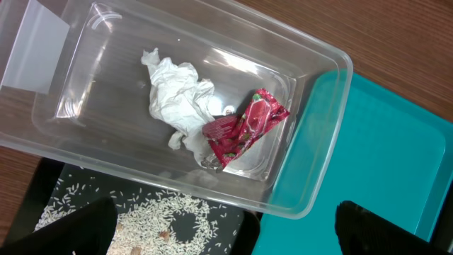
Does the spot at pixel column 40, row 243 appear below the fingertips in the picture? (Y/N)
Y

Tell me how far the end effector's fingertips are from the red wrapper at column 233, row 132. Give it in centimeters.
19.5

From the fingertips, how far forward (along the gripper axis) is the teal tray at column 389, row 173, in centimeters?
24.2

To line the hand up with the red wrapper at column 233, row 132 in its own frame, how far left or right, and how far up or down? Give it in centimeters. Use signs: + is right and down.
0.8, 5.9

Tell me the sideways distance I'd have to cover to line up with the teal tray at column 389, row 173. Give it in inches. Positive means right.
10.8

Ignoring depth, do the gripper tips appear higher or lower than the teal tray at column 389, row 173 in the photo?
lower

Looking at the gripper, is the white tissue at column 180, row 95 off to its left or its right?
left

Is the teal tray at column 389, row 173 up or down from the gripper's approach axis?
down

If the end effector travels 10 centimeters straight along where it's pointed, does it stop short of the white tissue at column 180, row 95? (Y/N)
Y

